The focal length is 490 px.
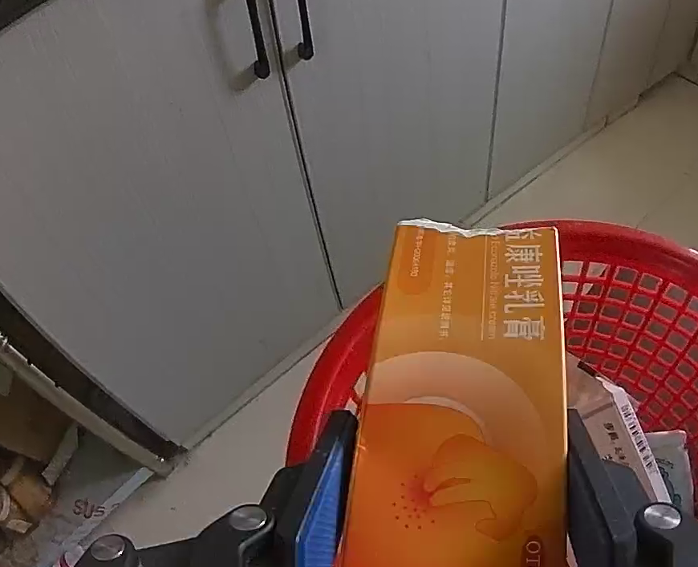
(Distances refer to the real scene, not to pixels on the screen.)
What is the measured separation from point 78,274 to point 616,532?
0.56 metres

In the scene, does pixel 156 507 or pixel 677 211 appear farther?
pixel 677 211

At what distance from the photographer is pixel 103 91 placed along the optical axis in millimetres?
398

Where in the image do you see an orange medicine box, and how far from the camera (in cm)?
[467, 419], 10.2 cm

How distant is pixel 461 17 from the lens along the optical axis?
62.5 cm

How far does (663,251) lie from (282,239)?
1.837 feet

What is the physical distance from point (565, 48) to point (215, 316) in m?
0.81

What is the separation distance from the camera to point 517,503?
0.290 ft

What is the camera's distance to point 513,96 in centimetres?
83.6

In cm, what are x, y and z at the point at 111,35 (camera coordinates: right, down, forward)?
(-22.6, -21.8, 36.9)

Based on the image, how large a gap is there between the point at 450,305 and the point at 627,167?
1245 millimetres

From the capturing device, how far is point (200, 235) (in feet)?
1.93

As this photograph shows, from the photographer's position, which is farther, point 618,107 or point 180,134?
point 618,107

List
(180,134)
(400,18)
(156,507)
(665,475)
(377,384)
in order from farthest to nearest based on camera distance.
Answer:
(156,507)
(400,18)
(180,134)
(665,475)
(377,384)

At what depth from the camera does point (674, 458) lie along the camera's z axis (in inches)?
7.55

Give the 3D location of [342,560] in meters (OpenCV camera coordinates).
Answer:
(-0.004, 0.056, 0.090)

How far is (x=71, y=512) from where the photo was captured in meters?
0.74

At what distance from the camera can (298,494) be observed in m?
0.09

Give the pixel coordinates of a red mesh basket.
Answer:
(667, 338)
